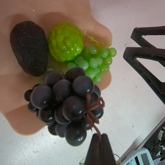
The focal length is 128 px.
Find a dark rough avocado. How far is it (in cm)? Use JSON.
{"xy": [29, 48], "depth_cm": 20.3}
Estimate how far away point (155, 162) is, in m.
0.488
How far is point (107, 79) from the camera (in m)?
0.286
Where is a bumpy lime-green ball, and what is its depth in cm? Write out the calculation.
Position in the image: (65, 42)
Edge pixels: (48, 44), (83, 39)
Size in pixels = √((83 - 48)² + (44 - 39)²) = 35 px
Physical size ≈ 6.3 cm
Depth = focal length × physical size / size in pixels = 128 × 6.3 / 35 = 23.0 cm
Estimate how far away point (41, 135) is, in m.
0.274
